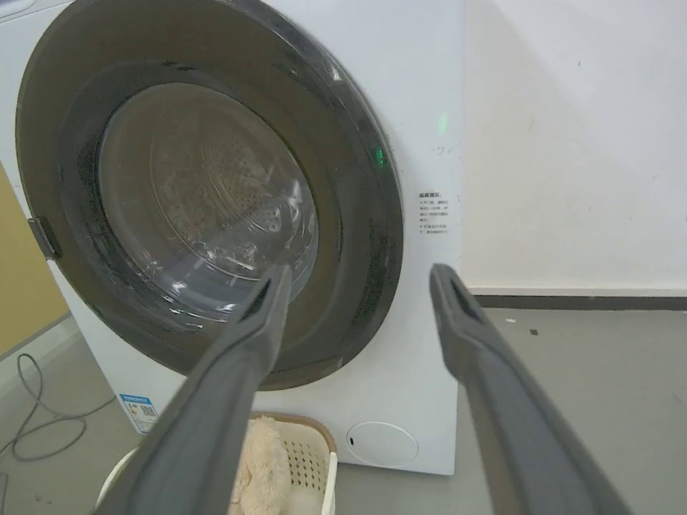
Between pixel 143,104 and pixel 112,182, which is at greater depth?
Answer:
Pixel 112,182.
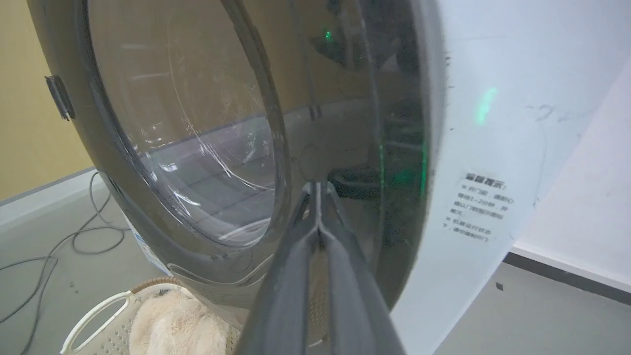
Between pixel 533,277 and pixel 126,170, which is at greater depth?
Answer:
Pixel 533,277.
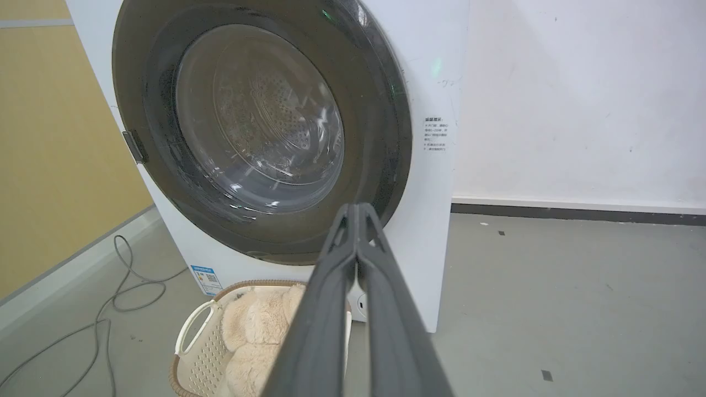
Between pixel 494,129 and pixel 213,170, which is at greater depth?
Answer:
Pixel 494,129.
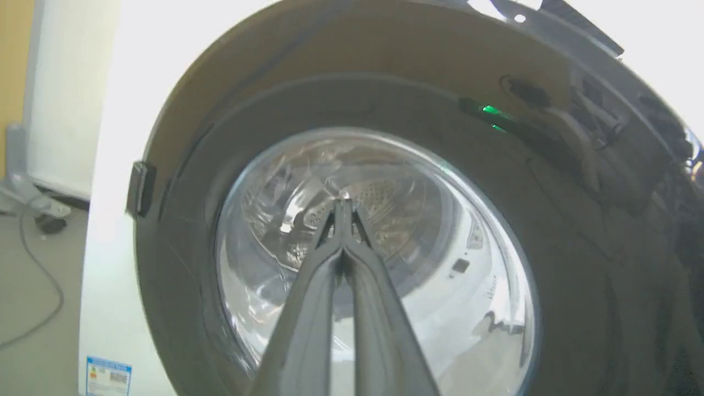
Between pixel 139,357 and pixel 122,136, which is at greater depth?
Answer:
Pixel 139,357.
